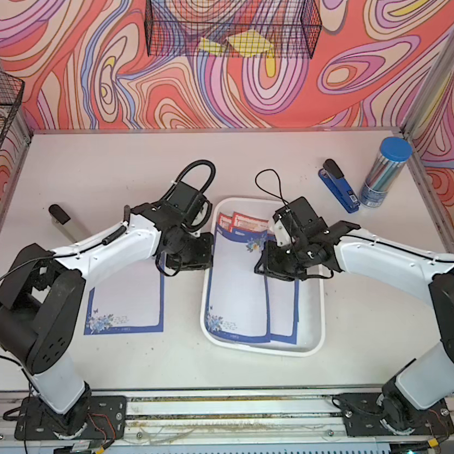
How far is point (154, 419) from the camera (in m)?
0.758
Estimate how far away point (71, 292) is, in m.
0.454
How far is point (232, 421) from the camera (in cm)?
75.1
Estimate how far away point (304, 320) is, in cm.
86.5
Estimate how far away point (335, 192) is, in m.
1.072
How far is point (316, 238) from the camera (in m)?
0.674
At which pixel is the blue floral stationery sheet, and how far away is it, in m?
(122, 302), 0.896 m
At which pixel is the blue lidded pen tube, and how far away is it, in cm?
(394, 151), 92.6 cm
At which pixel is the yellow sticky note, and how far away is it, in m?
(248, 42), 0.926 m
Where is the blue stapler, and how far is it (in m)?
(344, 191), 1.047 m
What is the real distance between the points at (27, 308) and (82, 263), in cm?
8.2
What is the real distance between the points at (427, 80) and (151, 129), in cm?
81.6
